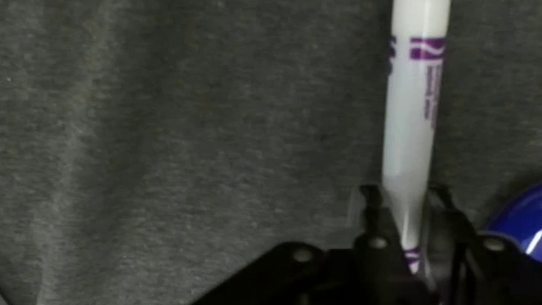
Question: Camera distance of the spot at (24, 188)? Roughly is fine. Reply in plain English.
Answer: The scene depth at the spot at (24, 188) is 20 cm.

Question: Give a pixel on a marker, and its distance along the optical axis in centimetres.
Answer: (413, 104), 15 cm

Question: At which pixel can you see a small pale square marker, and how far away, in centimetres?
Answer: I can't find the small pale square marker in this picture.

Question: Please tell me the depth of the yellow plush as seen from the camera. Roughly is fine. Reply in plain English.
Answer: I can't see the yellow plush here.

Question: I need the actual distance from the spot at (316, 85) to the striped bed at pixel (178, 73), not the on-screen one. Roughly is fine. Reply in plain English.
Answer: There isn't a striped bed in this view.

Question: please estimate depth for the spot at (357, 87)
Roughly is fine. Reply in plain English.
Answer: Along the camera's viewing axis, the spot at (357, 87) is 17 cm out.

